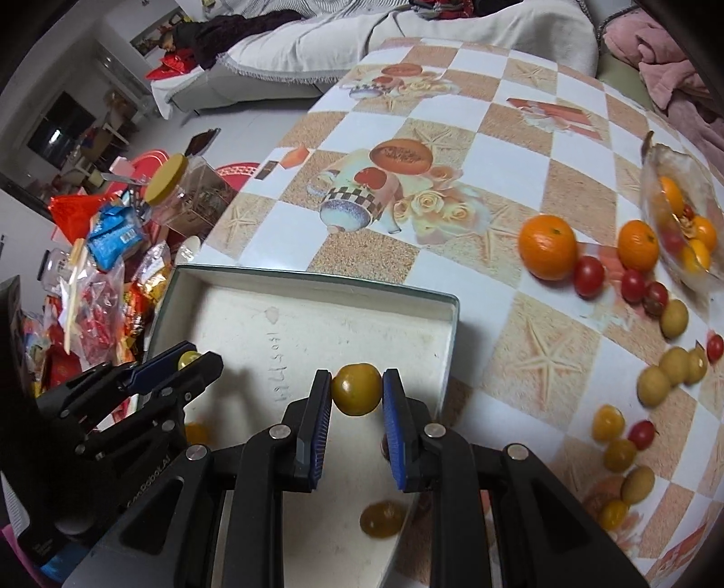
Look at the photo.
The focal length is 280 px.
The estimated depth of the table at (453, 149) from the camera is 0.187 meters.
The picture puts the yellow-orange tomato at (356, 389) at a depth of 0.110 meters.
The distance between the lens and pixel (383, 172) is 0.199 meters.
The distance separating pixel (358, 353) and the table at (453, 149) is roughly 0.173 meters.
